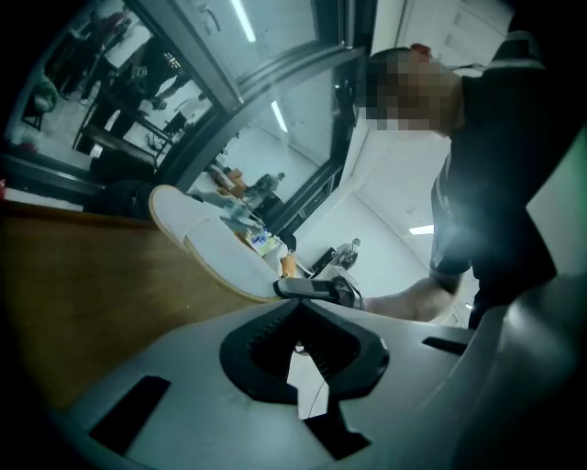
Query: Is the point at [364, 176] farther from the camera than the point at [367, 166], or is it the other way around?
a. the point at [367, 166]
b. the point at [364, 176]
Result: b
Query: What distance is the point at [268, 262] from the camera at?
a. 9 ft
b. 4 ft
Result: b
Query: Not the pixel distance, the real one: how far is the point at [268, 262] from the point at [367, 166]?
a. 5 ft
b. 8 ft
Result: b
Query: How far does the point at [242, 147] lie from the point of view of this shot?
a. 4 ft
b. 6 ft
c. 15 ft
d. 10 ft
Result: c
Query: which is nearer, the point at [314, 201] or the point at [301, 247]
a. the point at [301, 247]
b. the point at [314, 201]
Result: b
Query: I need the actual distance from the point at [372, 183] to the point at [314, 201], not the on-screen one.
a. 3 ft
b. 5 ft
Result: b
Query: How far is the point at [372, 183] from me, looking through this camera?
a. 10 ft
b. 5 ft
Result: a
